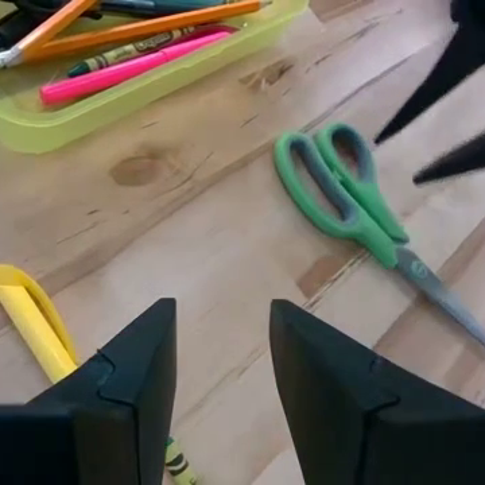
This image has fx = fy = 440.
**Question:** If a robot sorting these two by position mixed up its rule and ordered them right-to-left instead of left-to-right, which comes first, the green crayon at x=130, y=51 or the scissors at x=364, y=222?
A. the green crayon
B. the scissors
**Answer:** B

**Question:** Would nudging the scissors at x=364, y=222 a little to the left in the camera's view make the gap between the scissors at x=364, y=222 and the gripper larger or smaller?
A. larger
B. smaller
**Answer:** B

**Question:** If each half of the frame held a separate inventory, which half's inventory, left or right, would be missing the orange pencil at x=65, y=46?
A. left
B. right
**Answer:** B

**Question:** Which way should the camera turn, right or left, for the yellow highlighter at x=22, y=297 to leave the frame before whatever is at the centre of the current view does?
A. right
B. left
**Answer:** A

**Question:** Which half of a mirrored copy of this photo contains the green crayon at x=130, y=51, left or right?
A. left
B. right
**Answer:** B

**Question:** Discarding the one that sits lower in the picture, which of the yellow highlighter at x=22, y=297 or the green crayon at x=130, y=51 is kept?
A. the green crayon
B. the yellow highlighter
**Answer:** A

